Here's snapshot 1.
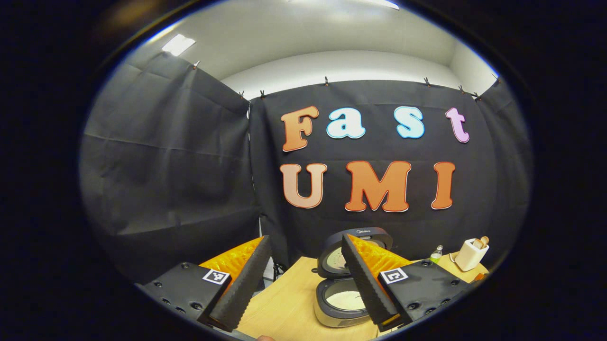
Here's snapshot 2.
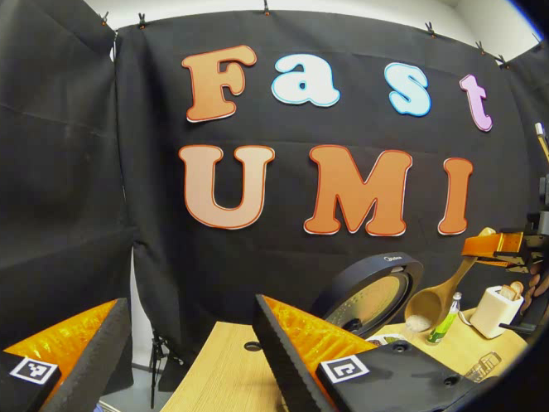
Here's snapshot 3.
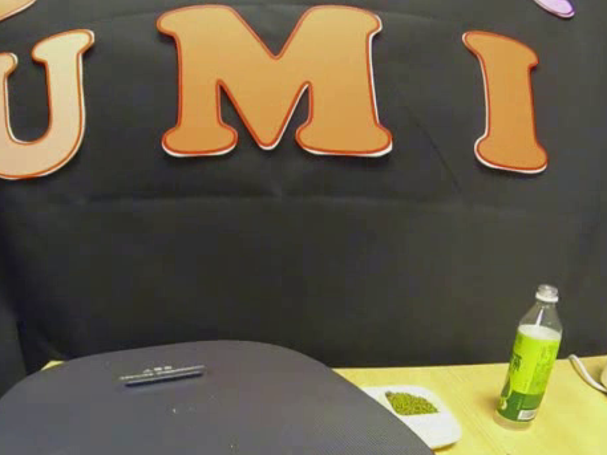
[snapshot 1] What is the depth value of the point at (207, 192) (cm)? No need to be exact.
68 centimetres
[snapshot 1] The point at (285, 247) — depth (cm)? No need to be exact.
109 centimetres
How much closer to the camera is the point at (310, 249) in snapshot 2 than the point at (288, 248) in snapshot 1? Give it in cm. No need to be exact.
20 centimetres
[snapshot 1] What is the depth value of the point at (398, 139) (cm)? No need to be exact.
74 centimetres
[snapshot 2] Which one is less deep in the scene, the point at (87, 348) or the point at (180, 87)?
The point at (87, 348)
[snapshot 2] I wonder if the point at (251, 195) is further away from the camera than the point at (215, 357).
Yes
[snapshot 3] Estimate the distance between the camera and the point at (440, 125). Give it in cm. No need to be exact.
69 centimetres
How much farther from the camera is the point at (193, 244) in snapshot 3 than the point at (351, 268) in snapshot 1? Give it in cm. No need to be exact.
58 centimetres
